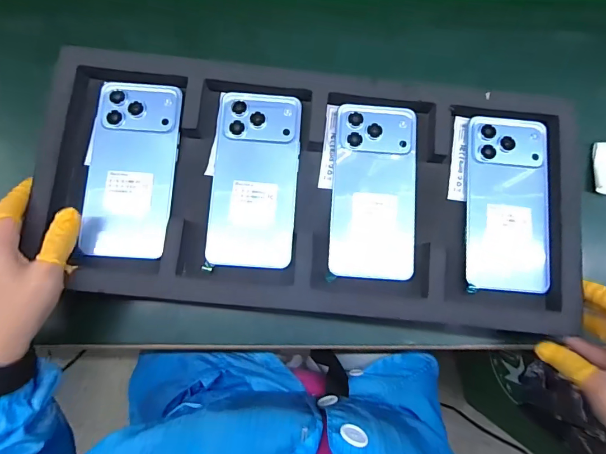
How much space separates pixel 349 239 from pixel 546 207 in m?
0.184

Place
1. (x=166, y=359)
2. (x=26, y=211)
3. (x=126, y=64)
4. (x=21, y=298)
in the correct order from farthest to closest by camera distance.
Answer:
(x=166, y=359)
(x=126, y=64)
(x=26, y=211)
(x=21, y=298)

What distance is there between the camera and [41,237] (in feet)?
1.067

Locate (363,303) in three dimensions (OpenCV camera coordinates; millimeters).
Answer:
(52, 66, 340)

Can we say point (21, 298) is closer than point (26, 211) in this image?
Yes

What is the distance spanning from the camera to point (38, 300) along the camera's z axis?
30.5cm

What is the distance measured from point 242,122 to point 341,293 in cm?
18.2

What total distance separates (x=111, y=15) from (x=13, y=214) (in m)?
0.251

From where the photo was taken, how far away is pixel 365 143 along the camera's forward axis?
1.216 ft

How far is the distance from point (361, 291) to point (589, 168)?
0.294 meters

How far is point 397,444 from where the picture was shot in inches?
11.29

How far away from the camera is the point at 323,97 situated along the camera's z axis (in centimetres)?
36.4

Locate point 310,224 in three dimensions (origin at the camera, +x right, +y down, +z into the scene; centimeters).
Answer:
(0.7, -0.2, 35.7)

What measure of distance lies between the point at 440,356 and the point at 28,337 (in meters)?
1.011

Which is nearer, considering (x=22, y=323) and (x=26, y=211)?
(x=22, y=323)

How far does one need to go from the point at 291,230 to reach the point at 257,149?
84 millimetres

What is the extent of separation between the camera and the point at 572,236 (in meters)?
0.349

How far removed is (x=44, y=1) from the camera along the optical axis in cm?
42.5

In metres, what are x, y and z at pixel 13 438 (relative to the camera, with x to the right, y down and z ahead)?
(-0.217, 0.159, 0.297)

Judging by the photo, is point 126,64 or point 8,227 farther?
point 126,64

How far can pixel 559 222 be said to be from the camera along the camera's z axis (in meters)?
0.355

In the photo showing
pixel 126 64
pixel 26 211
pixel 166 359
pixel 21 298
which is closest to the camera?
pixel 21 298

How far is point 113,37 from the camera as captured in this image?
42.5cm
